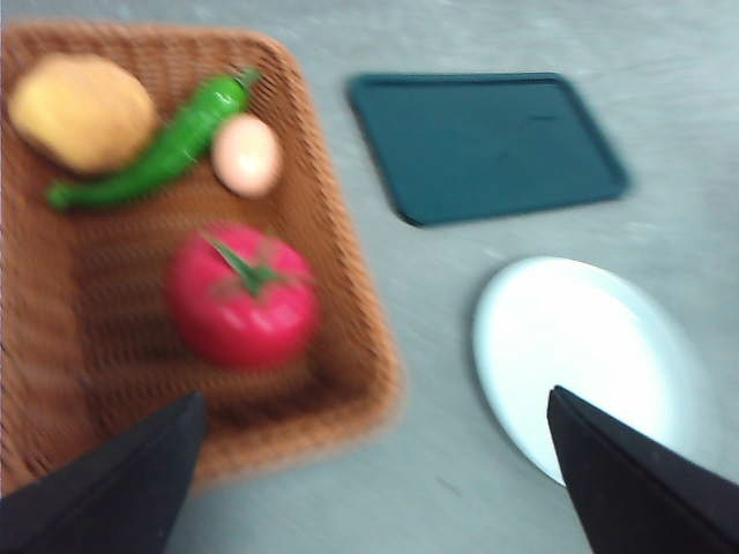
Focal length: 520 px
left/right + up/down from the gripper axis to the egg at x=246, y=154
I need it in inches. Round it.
The gripper should go 4 inches left and 1 inch up.
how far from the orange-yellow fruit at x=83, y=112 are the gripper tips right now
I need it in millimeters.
274 millimeters from the fingertips.
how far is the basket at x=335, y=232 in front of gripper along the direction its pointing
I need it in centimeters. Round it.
22 centimeters from the fingertips.
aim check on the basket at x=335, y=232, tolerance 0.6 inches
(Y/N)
N.
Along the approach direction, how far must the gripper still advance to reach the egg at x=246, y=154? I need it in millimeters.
260 millimeters ahead.
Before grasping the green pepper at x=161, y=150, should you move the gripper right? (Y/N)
N.
